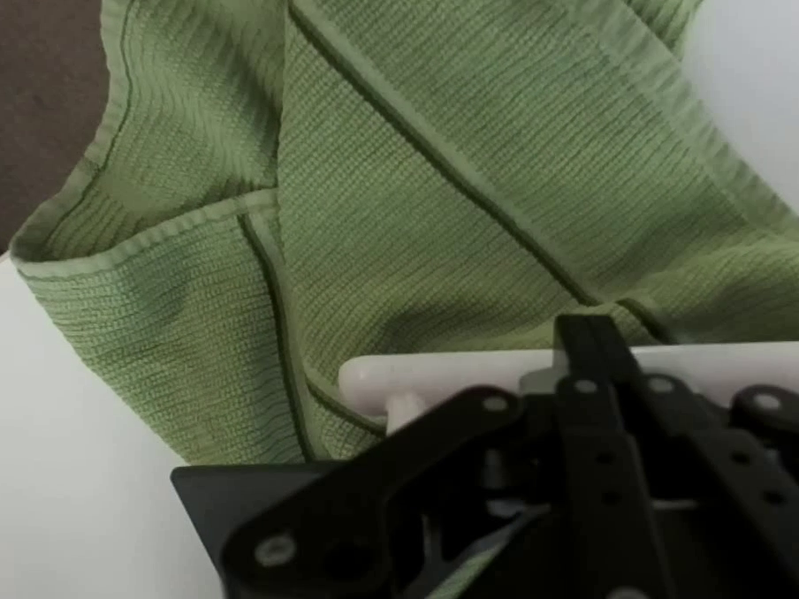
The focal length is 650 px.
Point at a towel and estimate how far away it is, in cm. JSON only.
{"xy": [449, 193], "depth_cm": 21.2}
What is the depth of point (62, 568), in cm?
29.4
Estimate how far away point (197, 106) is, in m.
0.212
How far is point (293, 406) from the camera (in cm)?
24.3
